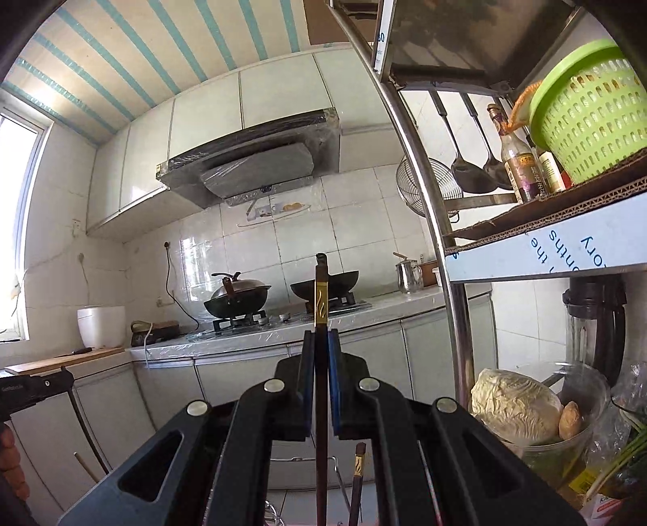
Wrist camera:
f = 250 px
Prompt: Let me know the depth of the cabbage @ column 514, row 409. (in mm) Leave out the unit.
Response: 232

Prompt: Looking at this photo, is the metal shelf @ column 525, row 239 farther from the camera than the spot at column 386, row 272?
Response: No.

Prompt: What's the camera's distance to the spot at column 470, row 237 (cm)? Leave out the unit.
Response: 27.1

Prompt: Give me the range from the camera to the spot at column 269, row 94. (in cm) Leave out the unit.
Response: 105.8

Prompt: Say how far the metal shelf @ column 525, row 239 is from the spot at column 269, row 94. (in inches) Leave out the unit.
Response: 54.1

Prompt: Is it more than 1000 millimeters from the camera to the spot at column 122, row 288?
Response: Yes.

